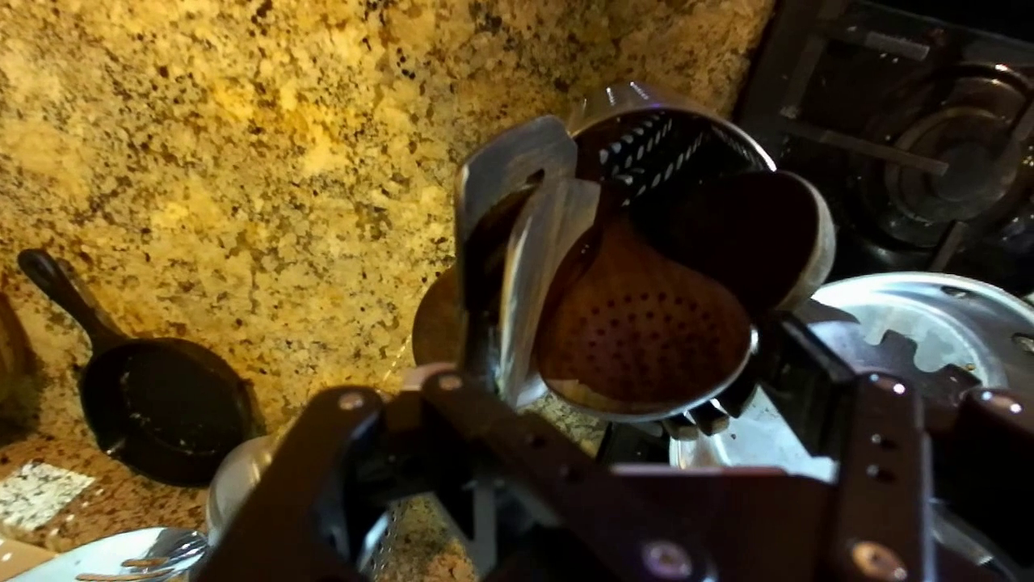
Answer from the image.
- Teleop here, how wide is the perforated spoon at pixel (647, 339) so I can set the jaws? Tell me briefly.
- Something like 7.3 centimetres.
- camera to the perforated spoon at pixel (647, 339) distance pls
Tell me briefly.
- Close to 23.3 centimetres.
